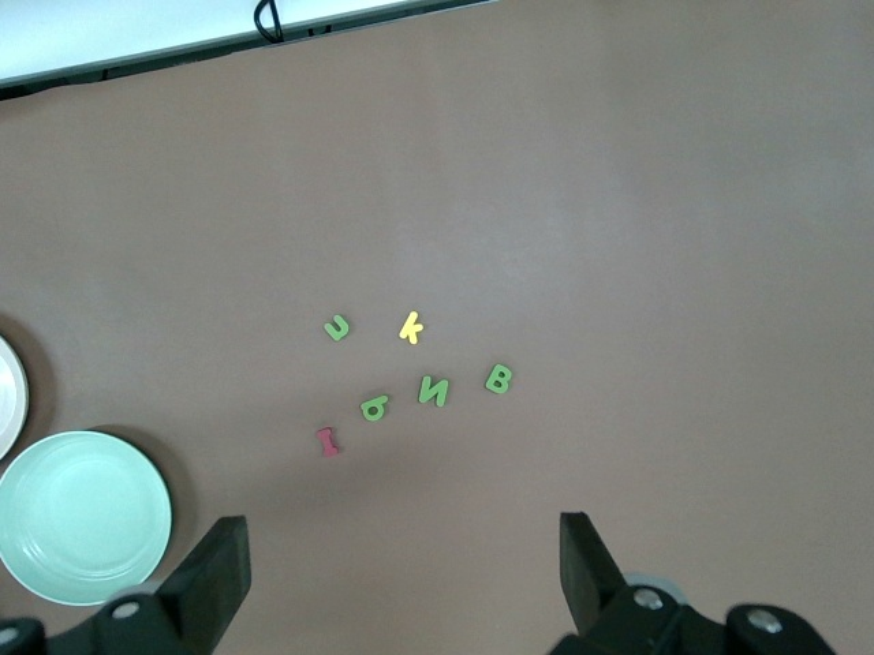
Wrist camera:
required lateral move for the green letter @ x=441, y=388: right
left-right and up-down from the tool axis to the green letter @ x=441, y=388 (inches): right by 0.7 and down by 2.3
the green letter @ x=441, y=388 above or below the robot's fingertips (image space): above
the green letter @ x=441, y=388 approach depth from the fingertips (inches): 17.5
